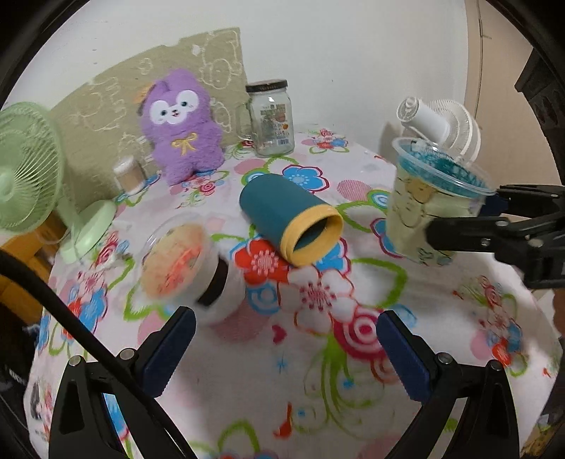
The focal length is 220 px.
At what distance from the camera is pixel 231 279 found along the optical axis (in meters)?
0.174

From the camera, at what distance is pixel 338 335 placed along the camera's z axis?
16.6 cm

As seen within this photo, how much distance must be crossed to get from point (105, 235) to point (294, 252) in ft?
1.139

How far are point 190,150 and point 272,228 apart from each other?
25.2 cm

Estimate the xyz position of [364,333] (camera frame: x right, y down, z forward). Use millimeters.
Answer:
(67, 73, 163)

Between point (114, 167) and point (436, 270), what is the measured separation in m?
0.565

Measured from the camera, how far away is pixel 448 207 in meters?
0.099

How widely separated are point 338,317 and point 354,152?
32.1cm

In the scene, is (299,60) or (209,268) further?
(299,60)

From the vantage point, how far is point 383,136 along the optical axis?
64.3 cm

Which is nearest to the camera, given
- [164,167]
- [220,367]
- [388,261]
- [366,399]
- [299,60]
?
[366,399]

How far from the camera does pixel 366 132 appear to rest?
604 mm

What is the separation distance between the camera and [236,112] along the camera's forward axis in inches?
16.29

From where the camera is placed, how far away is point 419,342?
7.5 centimetres

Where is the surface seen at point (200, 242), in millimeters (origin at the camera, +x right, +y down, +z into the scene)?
(-60, -3, 147)

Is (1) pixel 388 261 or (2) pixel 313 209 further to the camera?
(1) pixel 388 261

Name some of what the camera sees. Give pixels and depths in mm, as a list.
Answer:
- purple plush [180,124]: 298 mm
- lidded food cup [184,261]: 141 mm
- floral tablecloth [247,395]: 139 mm
- teal tumbler [290,219]: 184 mm

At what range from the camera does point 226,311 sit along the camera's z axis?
176mm
